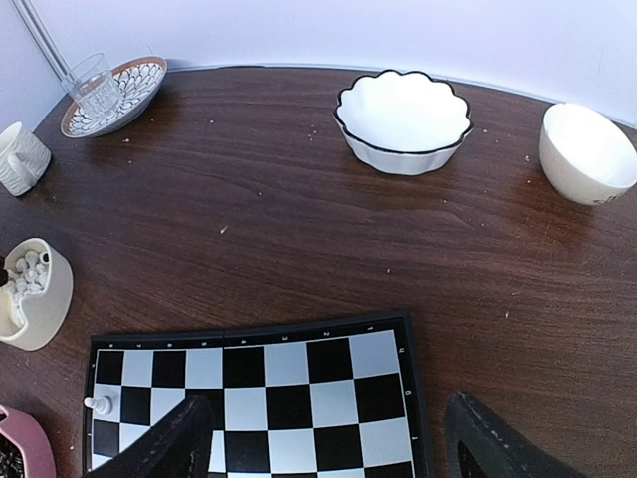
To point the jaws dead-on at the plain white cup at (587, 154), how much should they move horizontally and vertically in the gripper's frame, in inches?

Right: 11.5 in, up: 2.2 in

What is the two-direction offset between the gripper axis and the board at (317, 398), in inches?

Left: 0.3 in, down: 4.0 in

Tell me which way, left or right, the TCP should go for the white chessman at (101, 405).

Left

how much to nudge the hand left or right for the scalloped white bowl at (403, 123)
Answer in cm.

Right: 8.6 cm

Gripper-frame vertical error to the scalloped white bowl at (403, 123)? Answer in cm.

Up: 6.0 cm

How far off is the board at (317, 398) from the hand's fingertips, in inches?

5.3 in

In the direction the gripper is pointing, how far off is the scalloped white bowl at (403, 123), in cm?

31.3 cm

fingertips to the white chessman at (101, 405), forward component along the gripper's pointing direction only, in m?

0.079 m

